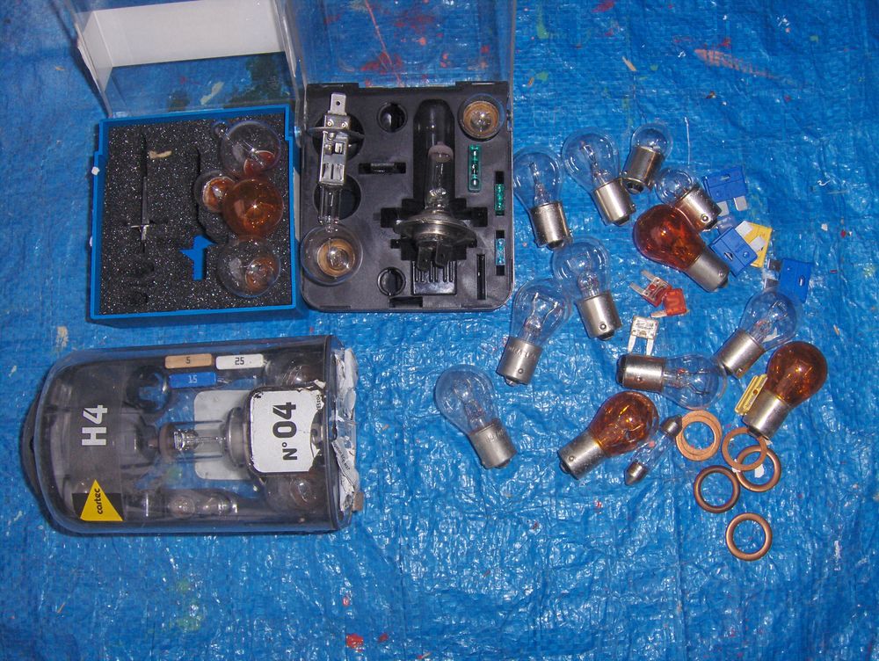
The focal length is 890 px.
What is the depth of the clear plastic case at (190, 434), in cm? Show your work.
Opposite edges: (20, 442), (356, 432)
True size: about 14.8 cm
Apparent size = sqrt((356 - 20)^2 + (442 - 432)^2) = 336 px
Distance from the camera = focal length * true size / apparent size = 890 * 14.8 / 336 = 39.2 cm
